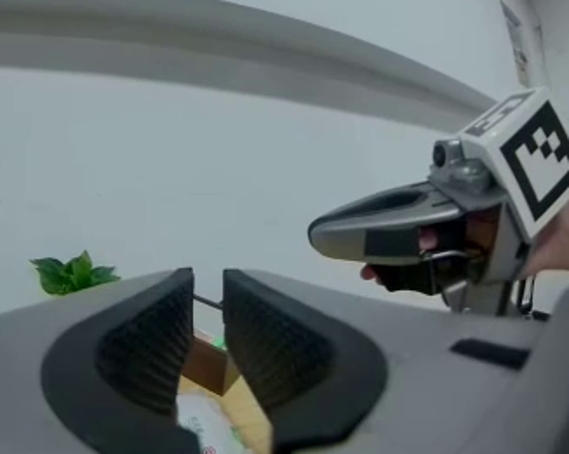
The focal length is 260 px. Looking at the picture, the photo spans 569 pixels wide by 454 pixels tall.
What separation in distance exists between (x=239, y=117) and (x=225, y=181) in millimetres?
181

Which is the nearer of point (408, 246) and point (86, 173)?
point (408, 246)

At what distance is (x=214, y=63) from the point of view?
23.08 inches

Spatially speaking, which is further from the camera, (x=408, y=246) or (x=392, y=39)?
(x=392, y=39)

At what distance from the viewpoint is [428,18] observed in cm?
77.9

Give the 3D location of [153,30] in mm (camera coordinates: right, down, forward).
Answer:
(-318, -496, 483)

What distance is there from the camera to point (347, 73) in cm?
80.5

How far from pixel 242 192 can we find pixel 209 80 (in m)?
0.319

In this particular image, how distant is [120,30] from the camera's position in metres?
0.441

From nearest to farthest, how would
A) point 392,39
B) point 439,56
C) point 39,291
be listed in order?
1. point 39,291
2. point 392,39
3. point 439,56

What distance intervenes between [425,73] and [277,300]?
108.0 cm

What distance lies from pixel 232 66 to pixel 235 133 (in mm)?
189

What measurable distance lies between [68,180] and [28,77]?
0.955ft

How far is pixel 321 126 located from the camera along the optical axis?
0.789 meters

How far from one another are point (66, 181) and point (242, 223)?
1.551 ft

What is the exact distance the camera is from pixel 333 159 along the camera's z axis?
0.836 m

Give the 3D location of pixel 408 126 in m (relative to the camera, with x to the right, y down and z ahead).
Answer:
(0.507, -0.365, 0.997)

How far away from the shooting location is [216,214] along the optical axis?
68.9 cm

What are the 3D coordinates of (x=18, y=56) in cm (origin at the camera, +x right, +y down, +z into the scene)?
(-64.1, -37.8, 32.9)

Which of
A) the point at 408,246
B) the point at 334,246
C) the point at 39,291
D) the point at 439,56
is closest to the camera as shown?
the point at 408,246

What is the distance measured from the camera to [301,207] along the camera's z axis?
2.672 feet

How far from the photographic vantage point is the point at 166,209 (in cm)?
62.0

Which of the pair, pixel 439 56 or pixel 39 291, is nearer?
pixel 39 291
